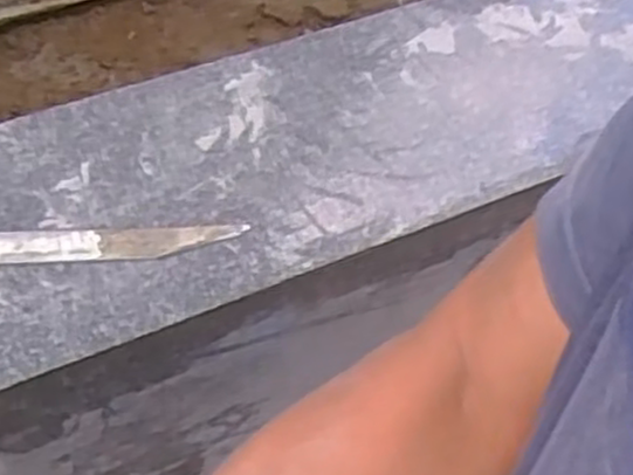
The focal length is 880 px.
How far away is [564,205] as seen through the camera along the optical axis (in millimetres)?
285

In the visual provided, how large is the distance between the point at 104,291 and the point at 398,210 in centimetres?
20.8

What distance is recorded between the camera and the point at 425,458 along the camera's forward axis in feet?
1.099

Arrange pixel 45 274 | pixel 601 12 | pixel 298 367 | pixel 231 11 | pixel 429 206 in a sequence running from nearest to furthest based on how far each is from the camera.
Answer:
pixel 45 274
pixel 429 206
pixel 298 367
pixel 601 12
pixel 231 11

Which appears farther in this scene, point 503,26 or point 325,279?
point 503,26

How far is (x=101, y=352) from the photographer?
532mm

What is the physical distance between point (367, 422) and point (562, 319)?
85mm

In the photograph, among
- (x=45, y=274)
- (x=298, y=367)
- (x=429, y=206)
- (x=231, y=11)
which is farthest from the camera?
(x=231, y=11)

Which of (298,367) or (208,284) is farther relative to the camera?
(298,367)

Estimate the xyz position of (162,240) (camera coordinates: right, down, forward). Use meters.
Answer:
(-0.104, 0.002, 0.581)

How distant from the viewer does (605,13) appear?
776mm

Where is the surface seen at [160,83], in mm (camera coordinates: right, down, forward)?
(-121, -119, 669)

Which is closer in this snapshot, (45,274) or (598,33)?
(45,274)

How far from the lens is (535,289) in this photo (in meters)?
0.294

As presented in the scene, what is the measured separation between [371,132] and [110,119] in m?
0.196

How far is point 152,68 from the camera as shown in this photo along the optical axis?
85.4cm

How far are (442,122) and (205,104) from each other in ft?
0.594

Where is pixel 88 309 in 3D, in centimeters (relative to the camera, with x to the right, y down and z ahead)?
(-14.4, 4.5, 54.4)

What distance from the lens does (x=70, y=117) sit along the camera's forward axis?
2.094ft

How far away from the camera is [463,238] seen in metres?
0.647

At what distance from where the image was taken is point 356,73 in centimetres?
69.8

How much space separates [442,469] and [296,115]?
0.380 meters

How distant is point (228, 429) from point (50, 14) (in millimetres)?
445
